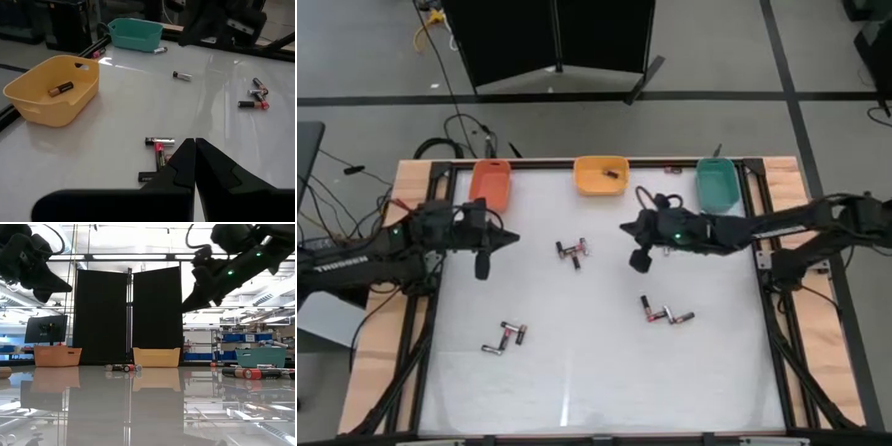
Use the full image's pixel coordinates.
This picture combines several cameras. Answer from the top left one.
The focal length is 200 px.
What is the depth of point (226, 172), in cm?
6.7
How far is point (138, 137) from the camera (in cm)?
34.1
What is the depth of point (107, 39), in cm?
61.6
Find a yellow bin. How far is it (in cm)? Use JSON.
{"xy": [60, 89], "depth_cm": 39.9}
